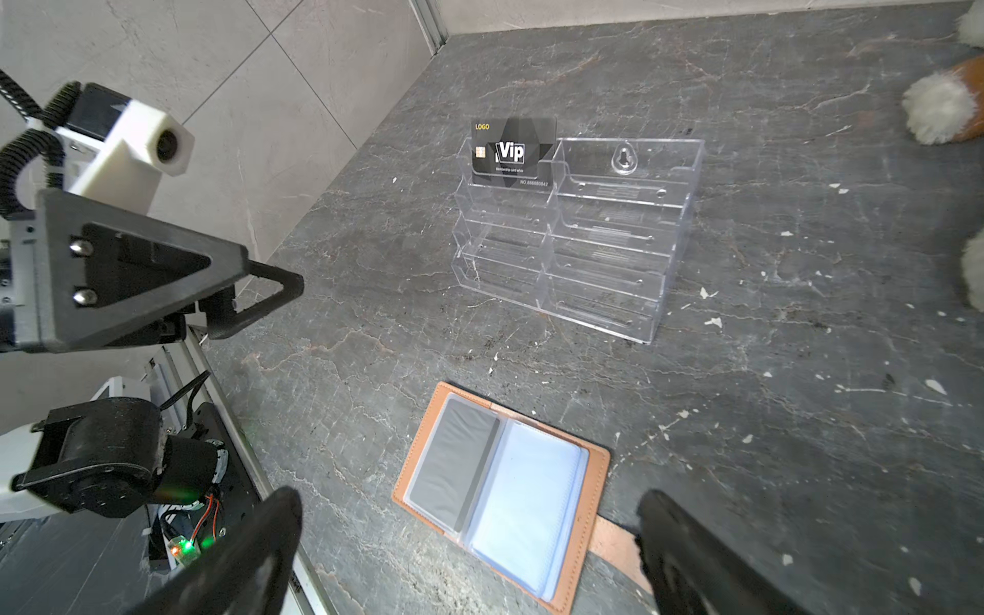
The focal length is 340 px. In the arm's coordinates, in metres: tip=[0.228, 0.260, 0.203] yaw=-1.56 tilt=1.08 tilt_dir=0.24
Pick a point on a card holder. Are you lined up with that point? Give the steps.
Card holder: pixel (500, 479)
Where the gripper would land if it went straight down: (571, 525)
Offset right in the image ≈ -0.050 m
Offset up in the image ≈ 0.030 m
Image right, in the arm's axes = (cos(yaw), sin(yaw)) = (cos(-1.56), sin(-1.56)) = (0.011, -1.000)
Image up, in the arm's axes = (-sin(yaw), cos(yaw)) = (1.000, 0.011)
Move = offset right · image right + offset up · image up = -0.050 · (0.011, -1.000) + 0.030 · (1.000, 0.011) = (0.029, 0.050) m
New position = tip + move = (0.228, 0.260) + (0.029, 0.050) = (0.257, 0.310) m
Length of the move = √(0.029² + 0.050²) = 0.058 m
Lined up (within 0.02 m)? 0.058 ≥ 0.02, so no
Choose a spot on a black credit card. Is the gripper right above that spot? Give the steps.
Black credit card: pixel (514, 142)
Where the gripper would land if it went straight down: (571, 525)
Offset right in the image ≈ 0.008 m, ignoring height (the point only appears left of the landing spot because of the viewpoint)
Offset up in the image ≈ 0.269 m
Image right, in the arm's axes = (cos(yaw), sin(yaw)) = (cos(-1.56), sin(-1.56)) = (0.011, -1.000)
Image up, in the arm's axes = (-sin(yaw), cos(yaw)) = (1.000, 0.011)
Move = offset right · image right + offset up · image up = 0.008 · (0.011, -1.000) + 0.269 · (1.000, 0.011) = (0.269, -0.005) m
New position = tip + move = (0.228, 0.260) + (0.269, -0.005) = (0.497, 0.255) m
Length of the move = √(0.269² + (-0.005)²) = 0.269 m
Lined up (within 0.02 m)? 0.269 ≥ 0.02, so no
